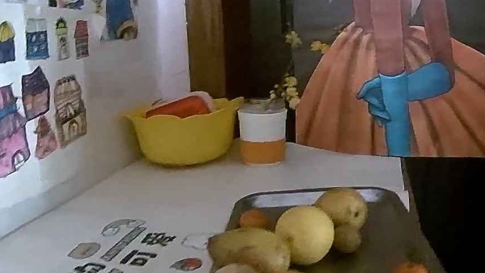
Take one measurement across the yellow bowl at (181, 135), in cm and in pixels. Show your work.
True size ≈ 16.6 cm
Opposite edges: (137, 137), (233, 129)
Apparent size = √((233 - 137)² + (137 - 129)²) = 96 px
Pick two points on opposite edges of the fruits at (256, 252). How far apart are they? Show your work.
True size ≈ 7.3 cm
Opposite edges: (209, 241), (290, 260)
Apparent size = √((290 - 209)² + (260 - 241)²) = 83 px
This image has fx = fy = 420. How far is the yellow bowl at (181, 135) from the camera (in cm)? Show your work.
Depth = focal length · true size / apparent size = 420 · 16.6 / 96 = 72.6 cm
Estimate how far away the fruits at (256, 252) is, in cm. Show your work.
Depth = focal length · true size / apparent size = 420 · 7.3 / 83 = 36.9 cm
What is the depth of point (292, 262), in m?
0.382
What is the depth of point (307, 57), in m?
0.990
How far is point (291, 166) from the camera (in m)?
0.705
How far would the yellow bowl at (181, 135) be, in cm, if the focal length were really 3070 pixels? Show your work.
Depth = focal length · true size / apparent size = 3070 · 16.6 / 96 = 530.9 cm
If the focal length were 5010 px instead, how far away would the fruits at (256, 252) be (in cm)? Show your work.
Depth = focal length · true size / apparent size = 5010 · 7.3 / 83 = 440.6 cm
